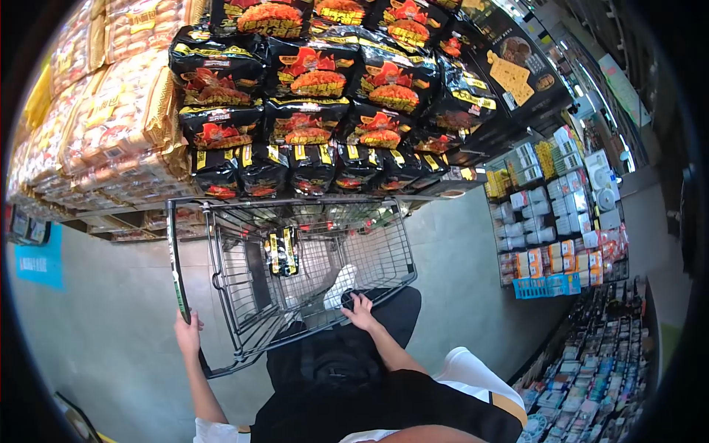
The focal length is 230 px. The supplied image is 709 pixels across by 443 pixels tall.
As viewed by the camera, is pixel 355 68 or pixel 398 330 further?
pixel 398 330

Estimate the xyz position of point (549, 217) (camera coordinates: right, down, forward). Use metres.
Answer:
(2.092, -0.034, 1.727)

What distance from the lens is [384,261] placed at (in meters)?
1.12

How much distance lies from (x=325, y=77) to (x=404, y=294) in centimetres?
76.2

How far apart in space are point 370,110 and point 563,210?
2147mm

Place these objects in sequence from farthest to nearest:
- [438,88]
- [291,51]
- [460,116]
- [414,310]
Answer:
1. [414,310]
2. [460,116]
3. [438,88]
4. [291,51]

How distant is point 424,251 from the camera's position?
193.0 cm

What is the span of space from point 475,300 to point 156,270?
2.81 meters

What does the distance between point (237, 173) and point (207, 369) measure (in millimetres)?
519

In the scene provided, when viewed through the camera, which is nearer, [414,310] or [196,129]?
[196,129]

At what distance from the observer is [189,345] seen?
37.0cm

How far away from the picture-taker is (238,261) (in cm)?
129.3

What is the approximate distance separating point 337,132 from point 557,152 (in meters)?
2.11

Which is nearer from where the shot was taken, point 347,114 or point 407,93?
point 407,93

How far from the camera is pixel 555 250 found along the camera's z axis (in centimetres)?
147.9

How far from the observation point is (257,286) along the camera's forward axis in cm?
78.1

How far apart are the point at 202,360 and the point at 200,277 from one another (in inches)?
39.21

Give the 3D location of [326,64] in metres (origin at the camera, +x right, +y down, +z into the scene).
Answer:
(-0.050, -0.307, 0.367)

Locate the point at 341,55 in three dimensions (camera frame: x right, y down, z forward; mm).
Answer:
(-20, -323, 358)

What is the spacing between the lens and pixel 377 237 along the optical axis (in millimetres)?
1174

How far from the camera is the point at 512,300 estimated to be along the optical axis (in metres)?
2.09

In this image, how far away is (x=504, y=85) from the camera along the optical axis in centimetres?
46.7

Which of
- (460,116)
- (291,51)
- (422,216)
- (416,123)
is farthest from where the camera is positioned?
(422,216)
